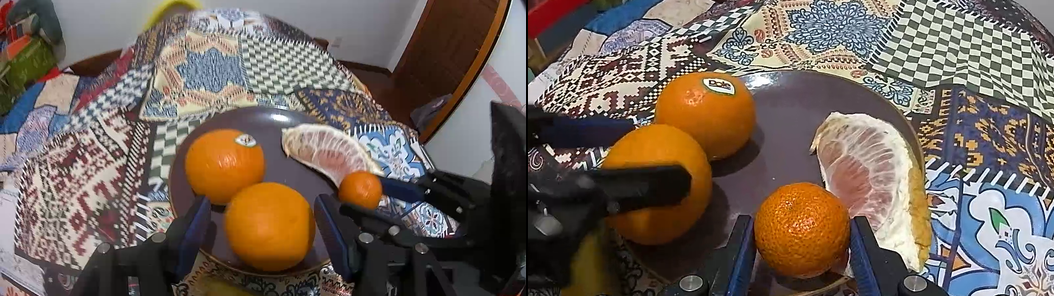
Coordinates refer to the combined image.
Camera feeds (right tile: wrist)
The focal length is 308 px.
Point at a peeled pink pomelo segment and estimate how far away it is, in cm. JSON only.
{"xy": [873, 180], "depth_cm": 14.6}
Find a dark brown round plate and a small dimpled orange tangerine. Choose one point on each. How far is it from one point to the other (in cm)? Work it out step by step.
Dark brown round plate: pixel (808, 101), depth: about 23.4 cm
Small dimpled orange tangerine: pixel (802, 230), depth: about 10.5 cm
Gap in the image plane: about 6.7 cm
Depth gap = 23.4 - 10.5 = 12.9 cm
Distance = sqrt(gap in the image plane^2 + depth gap^2) = sqrt(6.7^2 + 12.9^2) = 14.5 cm
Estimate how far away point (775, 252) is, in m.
0.106
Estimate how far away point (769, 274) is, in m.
0.132
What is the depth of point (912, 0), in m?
0.378
